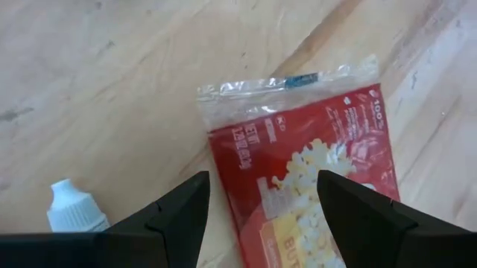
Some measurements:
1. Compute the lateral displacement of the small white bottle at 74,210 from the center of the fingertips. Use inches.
3 left
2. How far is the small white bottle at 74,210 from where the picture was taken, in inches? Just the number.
4
